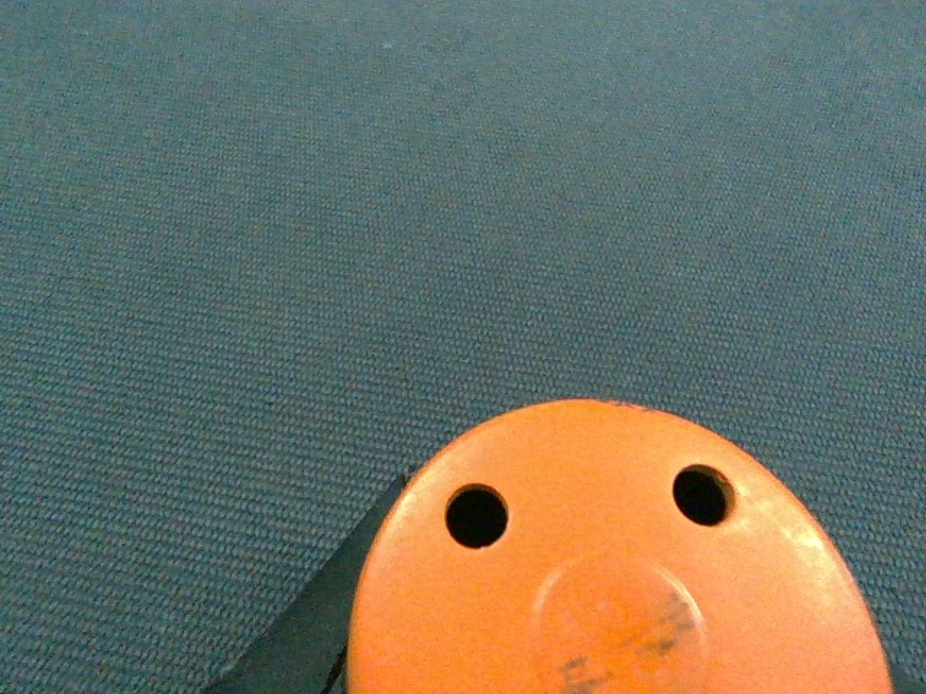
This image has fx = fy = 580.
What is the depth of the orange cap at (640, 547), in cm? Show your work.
Real size ~ 5.4 cm
Edges: (372, 547), (834, 547)
Apparent size = 834 - 372 = 462 px
Distance from the camera = focal length * real size / apparent size = 580 * 5.4 / 462 = 6.8 cm
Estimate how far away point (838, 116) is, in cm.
22.2
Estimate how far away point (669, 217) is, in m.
0.187
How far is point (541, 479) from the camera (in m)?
0.068
